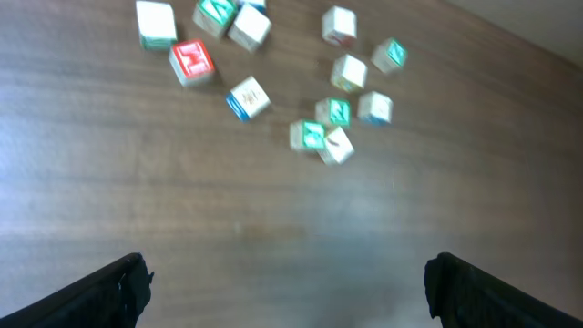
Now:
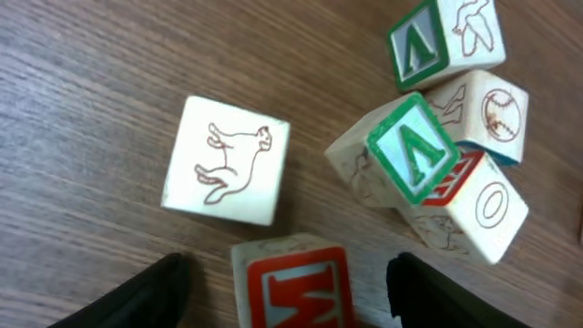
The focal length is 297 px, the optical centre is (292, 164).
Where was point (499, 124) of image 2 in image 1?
out of view
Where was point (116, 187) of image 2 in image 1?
[125, 46]
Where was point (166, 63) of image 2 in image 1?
out of view
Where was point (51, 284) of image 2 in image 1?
[117, 80]
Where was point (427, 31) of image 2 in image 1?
out of view
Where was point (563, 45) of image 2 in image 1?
out of view
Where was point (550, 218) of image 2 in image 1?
[315, 33]
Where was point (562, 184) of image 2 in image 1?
[318, 17]
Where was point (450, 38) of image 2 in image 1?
out of view
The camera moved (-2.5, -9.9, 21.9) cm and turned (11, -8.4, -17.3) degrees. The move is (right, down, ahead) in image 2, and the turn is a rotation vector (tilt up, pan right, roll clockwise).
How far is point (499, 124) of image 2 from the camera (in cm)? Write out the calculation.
Same point in image 1: out of view, so can't triangulate
Depth ≈ 11.4 cm
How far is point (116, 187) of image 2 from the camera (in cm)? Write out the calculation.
Same point in image 1: (125, 46)
Lens distortion: small
Without the rotation = (125, 46) rotated by (-11, 8.4, 17.3) degrees = (215, 80)
Parallax in y = 80 − 187 = -107 px
Pixels from centre = 80 − 164 = -84 px
Depth = (focal length × move down − pixels from centre × move ahead) / parallax = (297 × (-9.9) − (-84) × 21.9) / (-107) = (-2940.3 − (-1839.6)) / (-107) = -1100.7 / (-107) = 10.3 cm
